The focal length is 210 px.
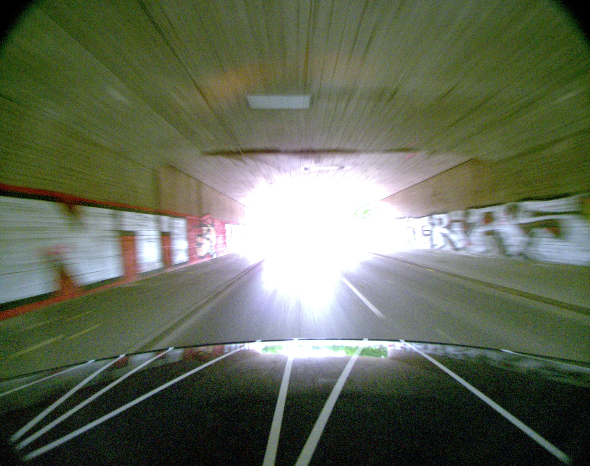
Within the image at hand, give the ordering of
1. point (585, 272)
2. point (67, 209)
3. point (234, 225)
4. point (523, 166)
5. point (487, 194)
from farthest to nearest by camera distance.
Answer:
point (234, 225) → point (487, 194) → point (523, 166) → point (585, 272) → point (67, 209)

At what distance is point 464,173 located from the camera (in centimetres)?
1043

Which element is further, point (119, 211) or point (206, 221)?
point (206, 221)

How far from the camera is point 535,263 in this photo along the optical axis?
7455 mm

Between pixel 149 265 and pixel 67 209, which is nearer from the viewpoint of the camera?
pixel 67 209

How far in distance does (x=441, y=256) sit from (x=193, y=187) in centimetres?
1372

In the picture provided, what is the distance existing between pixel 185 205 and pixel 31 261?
6364 millimetres

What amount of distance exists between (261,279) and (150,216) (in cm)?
486

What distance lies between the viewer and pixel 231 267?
1020 cm

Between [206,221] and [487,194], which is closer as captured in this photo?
[487,194]

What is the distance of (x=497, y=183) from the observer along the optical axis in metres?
8.72

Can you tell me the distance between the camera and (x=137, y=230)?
7.18 metres

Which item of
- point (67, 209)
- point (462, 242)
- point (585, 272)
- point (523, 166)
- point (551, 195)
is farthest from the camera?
point (462, 242)

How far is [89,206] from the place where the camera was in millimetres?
5556

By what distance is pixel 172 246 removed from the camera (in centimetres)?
911

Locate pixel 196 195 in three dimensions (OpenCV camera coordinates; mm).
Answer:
(-5522, -2211, 11481)

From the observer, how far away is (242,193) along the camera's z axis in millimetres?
15237

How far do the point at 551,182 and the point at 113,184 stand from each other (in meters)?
14.0

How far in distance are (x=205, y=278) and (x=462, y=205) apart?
41.6 ft

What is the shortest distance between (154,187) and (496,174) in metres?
14.0

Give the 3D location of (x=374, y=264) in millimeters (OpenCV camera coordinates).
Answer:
(3878, 1445, 10227)

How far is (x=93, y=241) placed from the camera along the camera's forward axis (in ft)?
18.4

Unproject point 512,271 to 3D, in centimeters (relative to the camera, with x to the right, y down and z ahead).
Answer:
(732, 122, 701)
